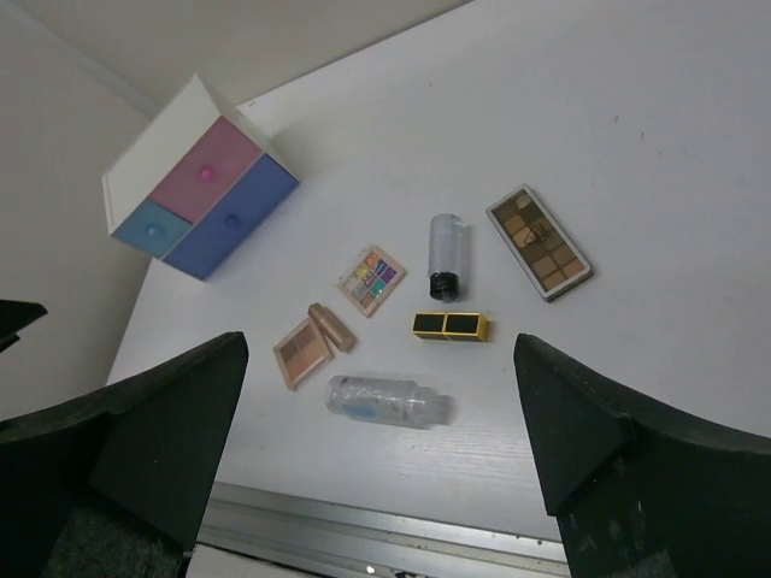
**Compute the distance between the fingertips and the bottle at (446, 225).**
37.9 cm

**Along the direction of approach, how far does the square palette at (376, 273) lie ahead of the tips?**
29.6 cm

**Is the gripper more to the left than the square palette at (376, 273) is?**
no

